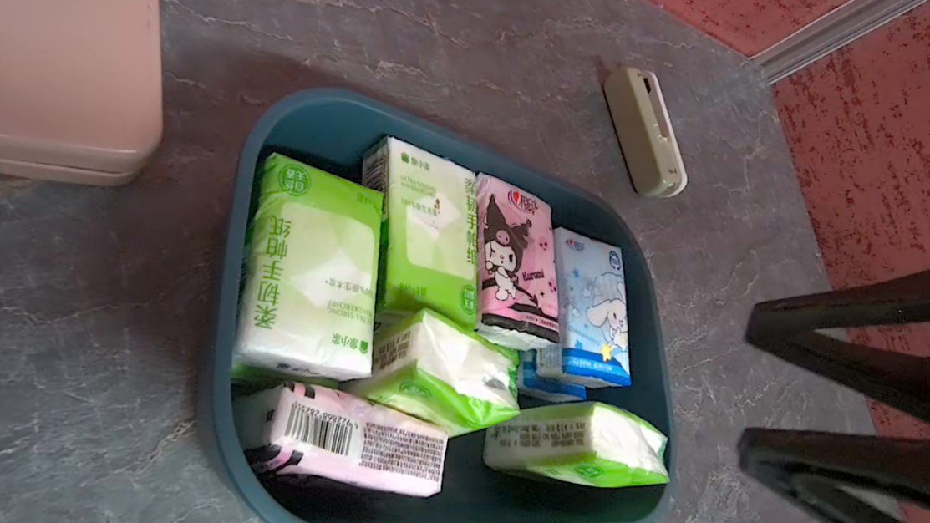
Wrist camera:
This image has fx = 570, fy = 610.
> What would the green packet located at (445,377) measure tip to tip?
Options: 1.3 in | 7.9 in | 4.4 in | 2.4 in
2.4 in
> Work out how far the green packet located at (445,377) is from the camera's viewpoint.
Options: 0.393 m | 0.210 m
0.210 m
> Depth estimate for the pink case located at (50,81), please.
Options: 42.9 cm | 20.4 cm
20.4 cm
